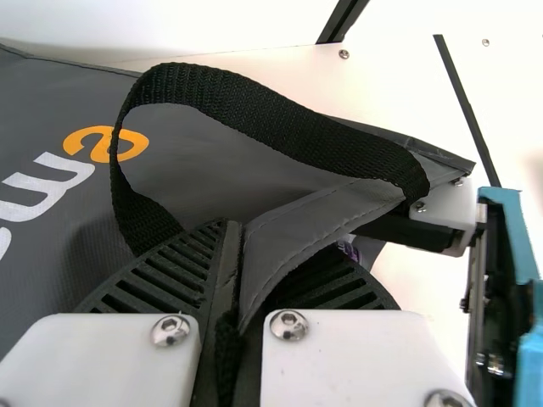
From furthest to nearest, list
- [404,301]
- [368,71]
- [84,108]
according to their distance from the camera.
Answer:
[368,71] > [404,301] > [84,108]

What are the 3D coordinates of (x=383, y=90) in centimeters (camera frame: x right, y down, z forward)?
(15.1, -14.4, 44.1)

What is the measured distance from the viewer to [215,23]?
34.9 cm

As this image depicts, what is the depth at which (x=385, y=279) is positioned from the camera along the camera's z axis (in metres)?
0.38

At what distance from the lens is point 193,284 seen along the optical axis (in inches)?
3.57

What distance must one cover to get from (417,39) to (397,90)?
0.316 feet

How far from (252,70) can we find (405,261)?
0.967 feet

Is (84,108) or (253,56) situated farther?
(253,56)

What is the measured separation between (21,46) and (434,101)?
19.20 inches

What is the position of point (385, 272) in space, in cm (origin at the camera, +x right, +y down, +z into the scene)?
(13.3, 8.7, 38.6)

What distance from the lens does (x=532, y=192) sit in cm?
46.7

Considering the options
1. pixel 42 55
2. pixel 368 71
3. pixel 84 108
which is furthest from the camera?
pixel 368 71

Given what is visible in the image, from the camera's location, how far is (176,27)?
0.34 metres

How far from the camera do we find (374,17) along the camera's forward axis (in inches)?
16.12

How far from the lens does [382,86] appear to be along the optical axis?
442 millimetres

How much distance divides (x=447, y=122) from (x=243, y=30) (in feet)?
0.99

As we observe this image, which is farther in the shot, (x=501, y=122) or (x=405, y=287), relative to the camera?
(x=501, y=122)

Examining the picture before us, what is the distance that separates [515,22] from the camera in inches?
20.24

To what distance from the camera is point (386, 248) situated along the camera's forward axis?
393mm

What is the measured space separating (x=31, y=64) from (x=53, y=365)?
14.16 inches

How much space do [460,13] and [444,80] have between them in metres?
0.09

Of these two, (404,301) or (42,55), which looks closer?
(42,55)

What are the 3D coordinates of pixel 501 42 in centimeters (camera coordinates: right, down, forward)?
(36.4, -24.5, 51.8)
